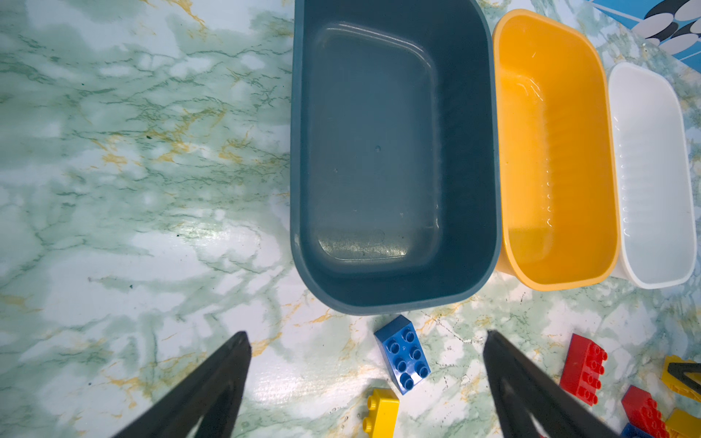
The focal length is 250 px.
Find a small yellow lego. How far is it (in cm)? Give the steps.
Location: (383, 402)
Edge pixels: (369, 411), (396, 416)
Size in the image = sqrt((396 - 369)**2 + (416 - 411)**2) = 27 px
Real size ~ 2.3 cm
Distance = focal length * real size / size in the image = 250 * 2.3 / 27 = 21.3 cm
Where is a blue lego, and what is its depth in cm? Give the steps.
Location: (400, 345)
Edge pixels: (385, 361), (421, 347)
Size in the image = sqrt((421 - 385)**2 + (361 - 347)**2) = 39 px
Real size ~ 3.3 cm
Distance = focal length * real size / size in the image = 250 * 3.3 / 39 = 21.2 cm
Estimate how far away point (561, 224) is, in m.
0.304
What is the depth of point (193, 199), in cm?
18.6
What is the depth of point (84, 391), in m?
0.158
